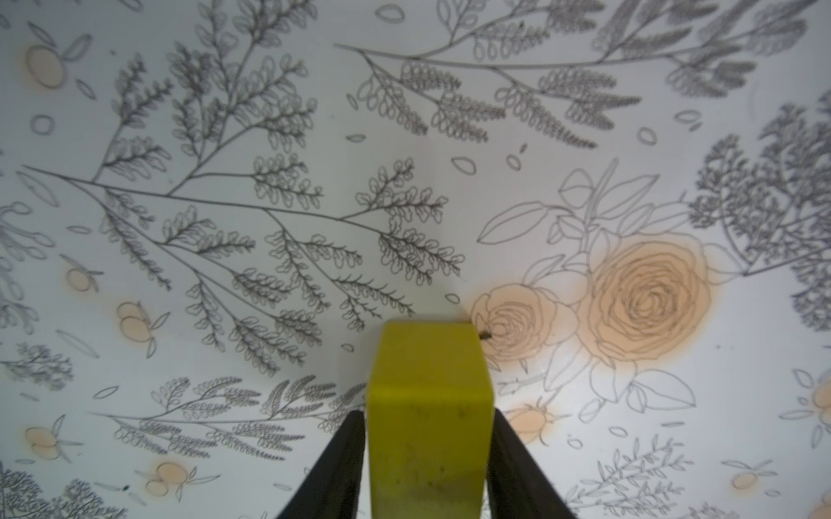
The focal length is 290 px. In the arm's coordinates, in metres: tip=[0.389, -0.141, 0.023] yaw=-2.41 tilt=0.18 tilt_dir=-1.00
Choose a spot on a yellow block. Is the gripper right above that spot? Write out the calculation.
Yellow block: pixel (428, 393)
Spot straight below the gripper: (420, 422)
Error right in the picture: about 0.001 m
Error up in the picture: about 0.028 m
Picture right, in the arm's axes = (cos(yaw), sin(yaw)) = (cos(-2.41), sin(-2.41)) = (-0.744, -0.668)
Picture up, in the arm's axes = (-sin(yaw), cos(yaw)) = (0.668, -0.744)
Move = error right * picture right + error up * picture up = 0.001 * (-0.744, -0.668) + 0.028 * (0.668, -0.744) = (0.018, -0.021) m
New position = tip + move = (0.389, -0.141) + (0.018, -0.021) = (0.407, -0.162) m
Length of the move = sqrt(0.018^2 + (-0.021)^2) = 0.028 m
Lined up (within 0.02 m)? 0.028 >= 0.02, so no
